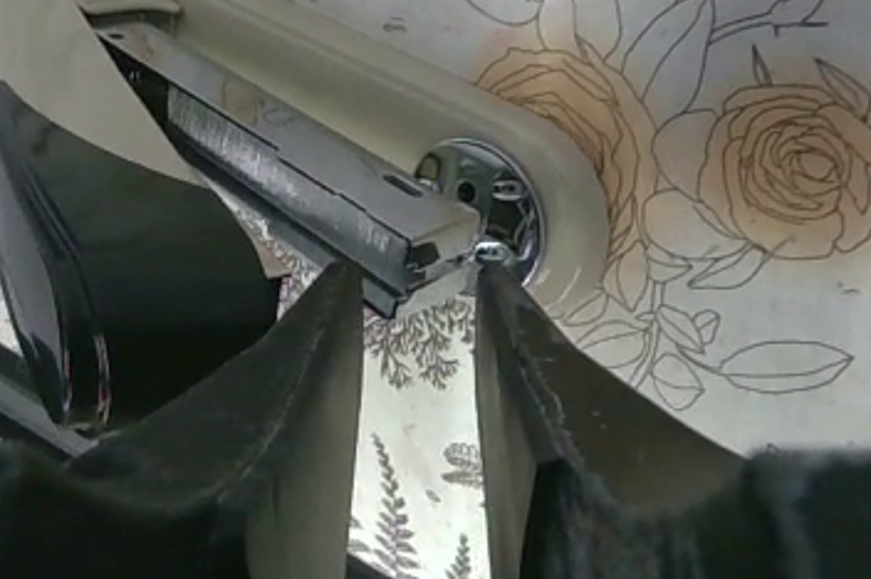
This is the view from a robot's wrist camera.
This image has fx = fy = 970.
**Question:** Do you know how far the fingertips are from the stapler at (176,60)?
A) 7 centimetres
B) 3 centimetres
C) 2 centimetres
D) 1 centimetre
**Answer:** A)

